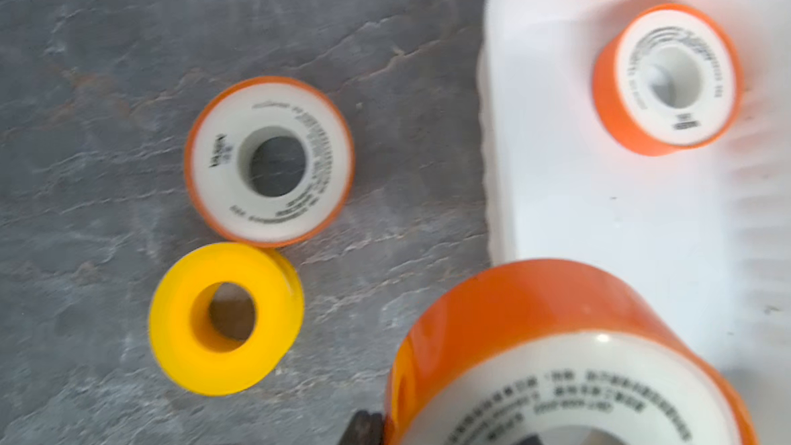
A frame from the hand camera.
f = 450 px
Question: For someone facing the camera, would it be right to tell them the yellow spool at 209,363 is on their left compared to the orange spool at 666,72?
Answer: no

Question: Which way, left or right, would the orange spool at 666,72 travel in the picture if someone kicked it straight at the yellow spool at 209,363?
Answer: left

